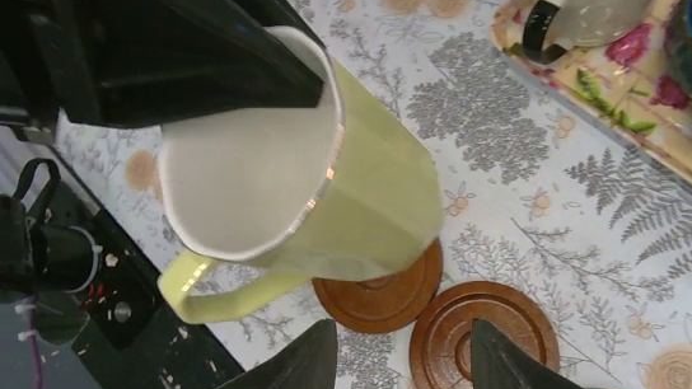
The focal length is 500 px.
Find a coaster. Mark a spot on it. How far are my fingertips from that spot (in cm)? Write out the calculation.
Where the fingertips would meet: pixel (402, 330), depth ≈ 14.9 cm
Coaster: pixel (374, 305), depth ≈ 39.3 cm
Forward = object depth - fingertip depth = 39.3 - 14.9 = 24.4 cm
Right of the fingertips ≈ -2.4 cm
Down from the fingertips ≈ 1.2 cm
Straight-line distance = √(forward² + right² + down²) = √(24.4² + (-2.4)² + 1.2²) = 24.5 cm
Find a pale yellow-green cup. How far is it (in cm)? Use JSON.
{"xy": [323, 191], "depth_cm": 15.2}
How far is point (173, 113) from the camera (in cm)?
17.6
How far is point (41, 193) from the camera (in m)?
0.512
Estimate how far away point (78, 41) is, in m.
0.131
